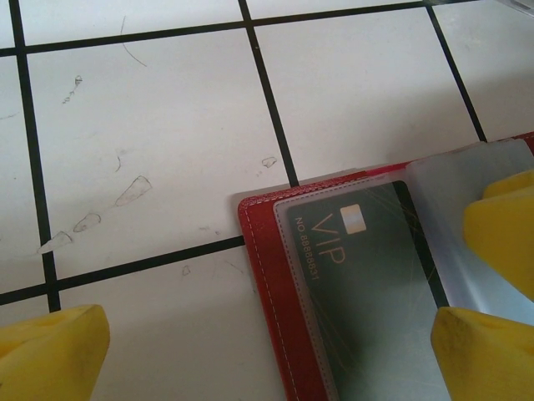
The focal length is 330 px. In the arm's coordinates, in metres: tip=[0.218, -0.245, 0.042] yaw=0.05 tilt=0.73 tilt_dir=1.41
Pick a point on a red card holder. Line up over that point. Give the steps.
Red card holder: pixel (299, 367)
Where the gripper would land: (253, 313)
Gap right in the image ~ 0.016 m
Gap up in the image ~ -0.019 m
Image right, in the arm's axes = (cos(yaw), sin(yaw)) = (cos(0.05), sin(0.05)) = (0.999, 0.050)
Image up, in the arm's axes = (-sin(yaw), cos(yaw)) = (-0.050, 0.999)
Move = gap right * image right + gap up * image up = 0.016 * (0.999, 0.050) + (-0.019) * (-0.050, 0.999) = (0.017, -0.018) m
Goal = tip + move = (0.218, -0.245) + (0.017, -0.018) = (0.235, -0.263) m
Distance to move = sqrt(0.017**2 + (-0.018)**2) = 0.025 m
Lined up already (within 0.02 m)? 0.025 >= 0.02, so no
